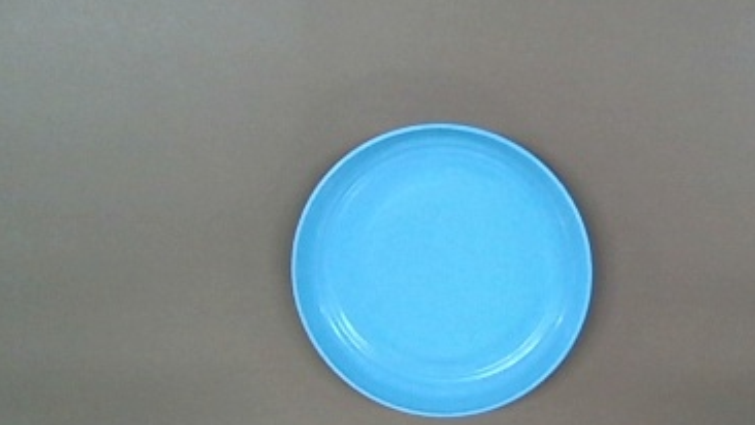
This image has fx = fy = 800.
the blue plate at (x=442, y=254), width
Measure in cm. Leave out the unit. 19.7
